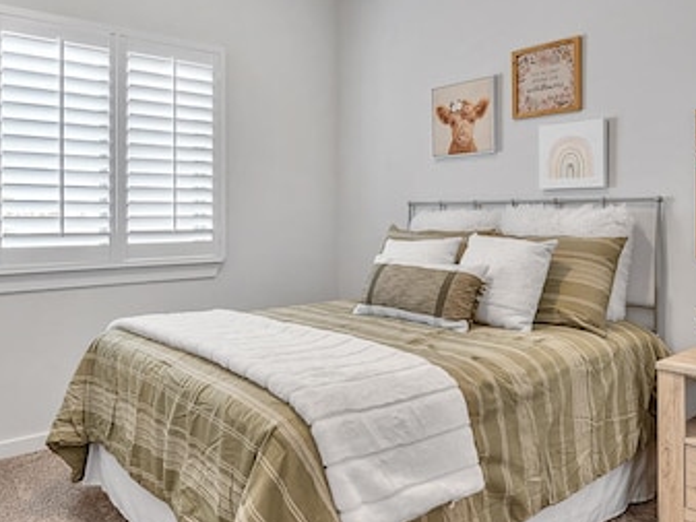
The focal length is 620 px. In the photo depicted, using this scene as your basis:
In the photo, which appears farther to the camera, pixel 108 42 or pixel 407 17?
pixel 407 17

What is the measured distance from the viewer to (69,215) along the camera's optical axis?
3.04 metres

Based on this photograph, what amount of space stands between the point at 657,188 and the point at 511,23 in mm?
1150

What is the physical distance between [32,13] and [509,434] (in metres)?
2.83

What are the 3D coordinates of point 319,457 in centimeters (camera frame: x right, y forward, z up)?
(-8, 156, -48)

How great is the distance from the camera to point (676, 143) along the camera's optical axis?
2751mm

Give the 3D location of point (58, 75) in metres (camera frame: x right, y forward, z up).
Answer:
(-1.47, 2.96, 0.94)

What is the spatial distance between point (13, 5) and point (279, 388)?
245 cm

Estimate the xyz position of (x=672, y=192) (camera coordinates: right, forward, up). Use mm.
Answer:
(1388, 2784, 304)

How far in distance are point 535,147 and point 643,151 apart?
20.6 inches

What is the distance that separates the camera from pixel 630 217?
2.86 m

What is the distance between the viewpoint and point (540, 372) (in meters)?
2.17

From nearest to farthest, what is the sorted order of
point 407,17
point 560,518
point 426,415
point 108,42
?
point 426,415 → point 560,518 → point 108,42 → point 407,17

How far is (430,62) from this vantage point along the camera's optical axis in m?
3.68

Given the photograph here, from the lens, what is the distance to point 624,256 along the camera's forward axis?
111 inches

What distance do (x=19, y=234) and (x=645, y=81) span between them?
9.86 feet

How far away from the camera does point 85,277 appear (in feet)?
10.4

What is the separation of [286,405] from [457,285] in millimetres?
1180

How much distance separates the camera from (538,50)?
3.15 m

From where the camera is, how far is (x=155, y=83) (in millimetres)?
3325

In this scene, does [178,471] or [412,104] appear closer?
[178,471]

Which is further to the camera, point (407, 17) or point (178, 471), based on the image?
point (407, 17)

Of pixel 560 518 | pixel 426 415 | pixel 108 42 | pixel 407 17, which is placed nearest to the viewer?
pixel 426 415
